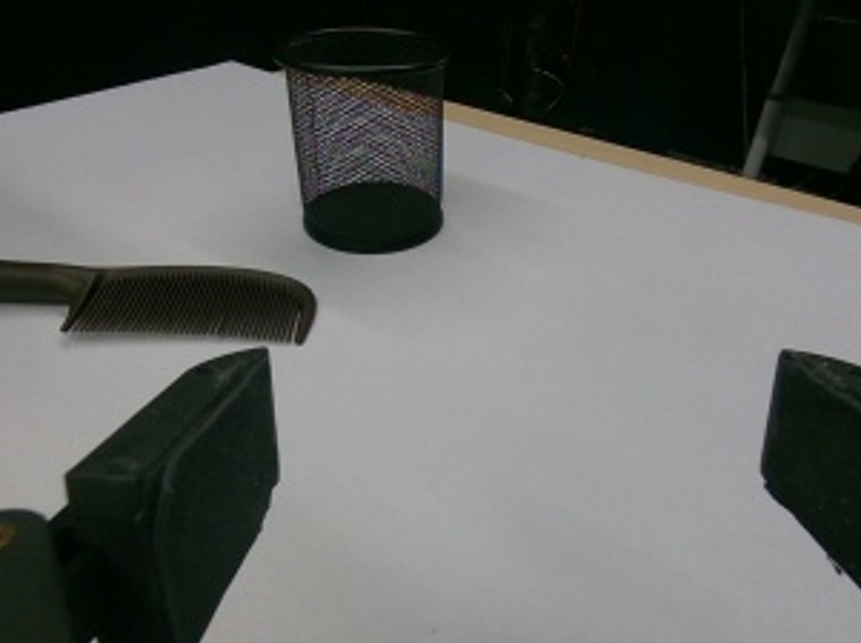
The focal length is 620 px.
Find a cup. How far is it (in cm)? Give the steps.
Location: (370, 138)
Opposite edges: (293, 140), (441, 140)
Size in the image = 441 - 293 = 148 px
Physical size ≈ 7.7 cm
Depth = focal length · physical size / size in the image = 620 · 7.7 / 148 = 32.3 cm
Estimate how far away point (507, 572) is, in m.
0.194
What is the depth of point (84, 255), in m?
0.329
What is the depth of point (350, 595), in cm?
18.6
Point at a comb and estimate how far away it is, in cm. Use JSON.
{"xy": [118, 295], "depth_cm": 28.9}
